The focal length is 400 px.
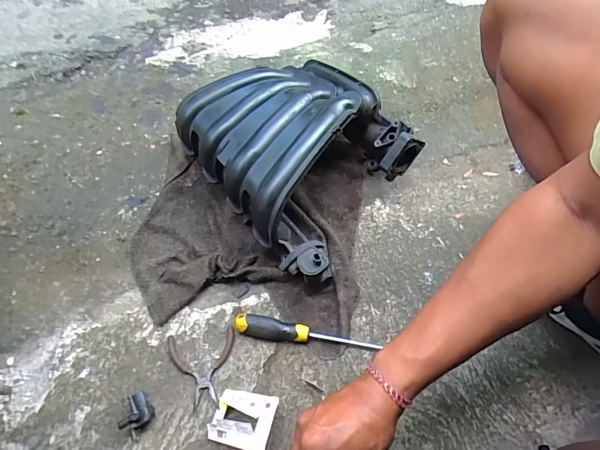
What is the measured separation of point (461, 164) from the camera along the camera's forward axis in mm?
829

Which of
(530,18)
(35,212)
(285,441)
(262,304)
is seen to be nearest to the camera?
(530,18)

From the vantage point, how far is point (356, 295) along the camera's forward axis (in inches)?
25.79

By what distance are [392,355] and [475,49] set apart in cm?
96.6

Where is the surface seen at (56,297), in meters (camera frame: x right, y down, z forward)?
(-0.395, 0.116, 0.672)

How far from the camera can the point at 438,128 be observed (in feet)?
2.899

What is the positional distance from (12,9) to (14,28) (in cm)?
6.7

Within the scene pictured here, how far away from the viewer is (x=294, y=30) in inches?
40.52

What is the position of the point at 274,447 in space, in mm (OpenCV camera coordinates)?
(-34, 294, 556)

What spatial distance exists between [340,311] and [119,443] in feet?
1.152

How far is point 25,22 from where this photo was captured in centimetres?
100.2

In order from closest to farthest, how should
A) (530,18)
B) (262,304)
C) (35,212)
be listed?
(530,18) < (262,304) < (35,212)

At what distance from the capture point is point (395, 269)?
689 mm

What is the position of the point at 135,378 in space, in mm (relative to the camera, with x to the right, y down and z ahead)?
(-240, 222, 608)

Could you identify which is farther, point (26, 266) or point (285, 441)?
point (26, 266)

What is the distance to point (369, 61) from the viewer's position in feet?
3.308

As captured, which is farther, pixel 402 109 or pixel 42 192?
pixel 402 109

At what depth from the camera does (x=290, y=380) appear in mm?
601

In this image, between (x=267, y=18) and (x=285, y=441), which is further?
(x=267, y=18)

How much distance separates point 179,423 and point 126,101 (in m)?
0.674

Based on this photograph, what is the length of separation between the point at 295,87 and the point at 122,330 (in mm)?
504

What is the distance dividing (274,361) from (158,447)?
186 millimetres

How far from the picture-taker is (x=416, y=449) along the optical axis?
1.759ft
